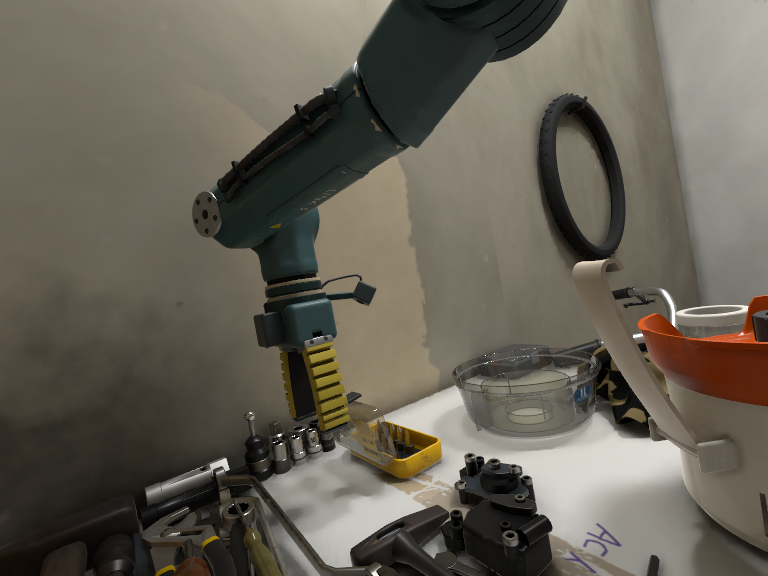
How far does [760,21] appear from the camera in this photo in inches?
65.01

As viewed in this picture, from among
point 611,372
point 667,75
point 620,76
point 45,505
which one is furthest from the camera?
point 667,75

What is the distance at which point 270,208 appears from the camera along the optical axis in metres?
0.335

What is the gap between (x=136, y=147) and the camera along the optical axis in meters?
0.493

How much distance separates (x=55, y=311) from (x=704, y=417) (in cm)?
62.0

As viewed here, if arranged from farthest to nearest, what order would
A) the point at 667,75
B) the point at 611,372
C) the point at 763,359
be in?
1. the point at 667,75
2. the point at 611,372
3. the point at 763,359

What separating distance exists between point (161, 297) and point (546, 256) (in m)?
0.899

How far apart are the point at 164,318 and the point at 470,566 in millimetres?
436

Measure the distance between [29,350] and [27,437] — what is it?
0.092 m

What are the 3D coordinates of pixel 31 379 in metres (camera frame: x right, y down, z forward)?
(-0.380, 0.099, 0.416)

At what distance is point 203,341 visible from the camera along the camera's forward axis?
1.695 feet

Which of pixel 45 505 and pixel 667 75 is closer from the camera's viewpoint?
pixel 45 505

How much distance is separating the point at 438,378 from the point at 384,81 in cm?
59.8

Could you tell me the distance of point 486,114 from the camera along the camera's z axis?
0.918 meters

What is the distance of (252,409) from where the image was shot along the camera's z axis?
0.545m

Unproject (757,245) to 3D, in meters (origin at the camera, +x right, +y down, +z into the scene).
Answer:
(1.707, -0.194, 1.763)

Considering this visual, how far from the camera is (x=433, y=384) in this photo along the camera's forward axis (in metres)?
0.740

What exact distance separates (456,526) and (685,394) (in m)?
0.204

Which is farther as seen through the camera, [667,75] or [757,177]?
[667,75]

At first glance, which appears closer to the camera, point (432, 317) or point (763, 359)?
point (763, 359)

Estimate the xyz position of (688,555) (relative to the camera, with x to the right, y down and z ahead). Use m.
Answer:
(0.211, 0.186, 0.268)

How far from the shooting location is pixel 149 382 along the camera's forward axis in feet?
1.567

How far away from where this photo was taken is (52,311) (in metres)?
0.431
